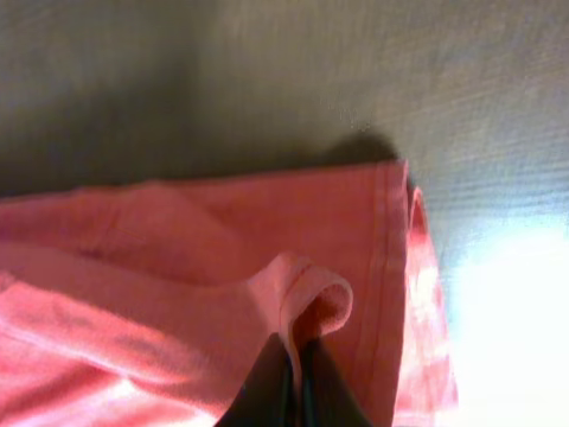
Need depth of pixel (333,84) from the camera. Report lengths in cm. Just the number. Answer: 19.7
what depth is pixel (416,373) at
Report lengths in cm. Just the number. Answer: 22.5
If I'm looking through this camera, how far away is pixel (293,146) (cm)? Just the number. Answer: 21.2
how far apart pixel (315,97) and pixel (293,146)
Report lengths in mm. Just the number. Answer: 28
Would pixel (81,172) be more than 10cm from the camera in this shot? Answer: yes
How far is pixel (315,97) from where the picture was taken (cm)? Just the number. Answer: 20.1
